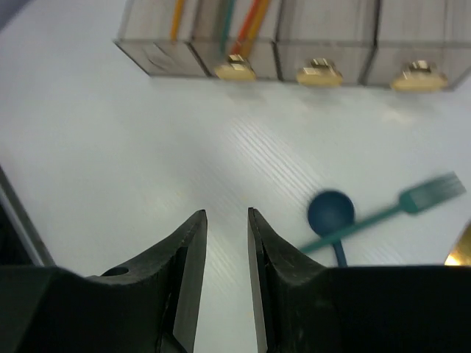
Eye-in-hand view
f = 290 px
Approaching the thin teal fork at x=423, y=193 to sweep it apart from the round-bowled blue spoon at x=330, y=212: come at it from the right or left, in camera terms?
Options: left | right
left
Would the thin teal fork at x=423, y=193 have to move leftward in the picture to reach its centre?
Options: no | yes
yes
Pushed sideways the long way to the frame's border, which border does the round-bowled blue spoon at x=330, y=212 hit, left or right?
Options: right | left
left
